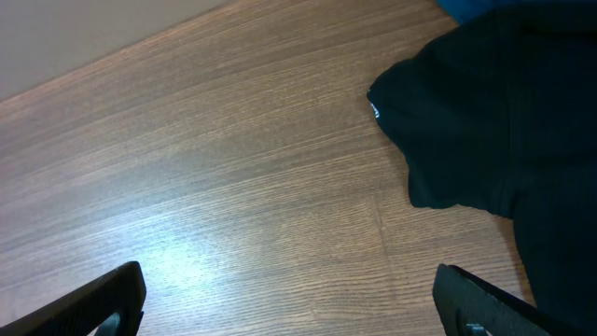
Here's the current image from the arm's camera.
Compute the depth of the surface at (556, 260) in camera coordinates. Measure in centimetres. Just the number.
22.7
Tell me the distance from the viewpoint to the surface at (352, 127). Measure in centimetres. Just the number.
30.4
Can you tell how far the surface at (77, 190) is from the camera, in centimetres? Just the number.
37.5
Can you estimate how far the surface at (87, 49) is from the surface at (77, 190), in centimetres? Just the number.
18.9
the surface at (464, 113) or the surface at (87, 49) nearer to camera
surface at (464, 113)
17 centimetres — is the surface at (502, 68) closer than that to the camera? Return a boolean.
False
Estimate how far from the lens the surface at (103, 273) is. Measure in centimetres. Just the number.
33.8
How far does the surface at (464, 113) sit from the surface at (556, 260), in centimetres? Just the number.
13.3
